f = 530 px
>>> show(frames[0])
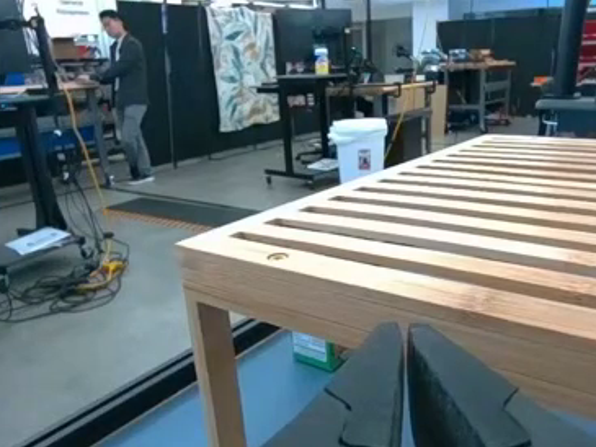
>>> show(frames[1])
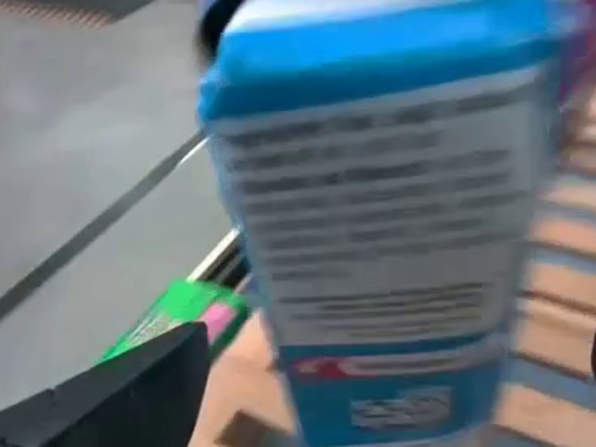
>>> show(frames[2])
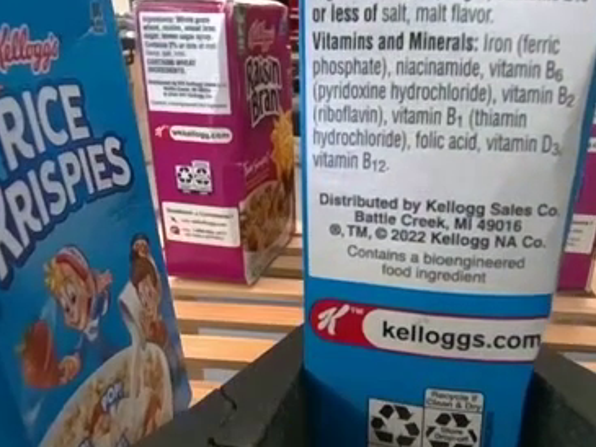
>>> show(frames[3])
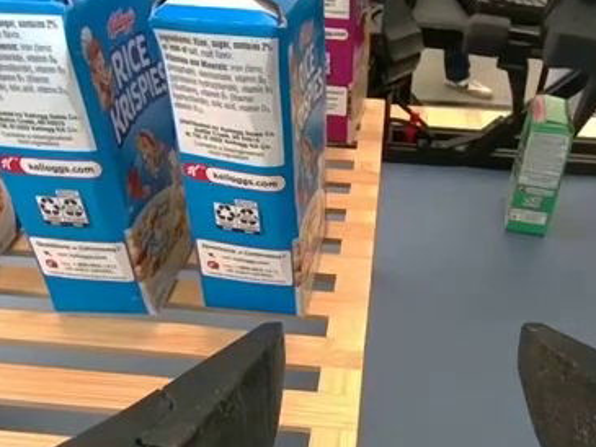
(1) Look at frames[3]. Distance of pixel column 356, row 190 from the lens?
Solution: 0.30 meters
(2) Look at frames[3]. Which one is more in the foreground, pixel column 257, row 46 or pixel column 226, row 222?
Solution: pixel column 257, row 46
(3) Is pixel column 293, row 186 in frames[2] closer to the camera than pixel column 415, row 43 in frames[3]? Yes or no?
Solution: yes
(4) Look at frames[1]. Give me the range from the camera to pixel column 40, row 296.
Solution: 1.60 meters
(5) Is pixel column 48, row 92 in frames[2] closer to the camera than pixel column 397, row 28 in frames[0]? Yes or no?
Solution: yes
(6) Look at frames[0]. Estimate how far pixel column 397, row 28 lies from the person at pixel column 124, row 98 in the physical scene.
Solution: 2.84 meters
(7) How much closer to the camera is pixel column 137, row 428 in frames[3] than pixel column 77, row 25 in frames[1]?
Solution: 3.00 meters
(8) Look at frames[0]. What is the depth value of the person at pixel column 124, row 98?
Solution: 4.32 meters
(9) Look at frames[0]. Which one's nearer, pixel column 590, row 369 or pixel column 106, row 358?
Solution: pixel column 590, row 369
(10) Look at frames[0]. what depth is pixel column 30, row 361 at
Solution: 2.16 meters
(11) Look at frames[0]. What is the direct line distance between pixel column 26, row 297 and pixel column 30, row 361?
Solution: 0.68 meters
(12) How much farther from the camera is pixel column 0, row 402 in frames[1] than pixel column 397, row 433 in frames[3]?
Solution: 0.99 meters
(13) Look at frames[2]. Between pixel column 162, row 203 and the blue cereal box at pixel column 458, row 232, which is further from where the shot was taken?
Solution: pixel column 162, row 203
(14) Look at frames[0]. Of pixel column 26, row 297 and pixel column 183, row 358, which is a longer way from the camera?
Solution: pixel column 26, row 297
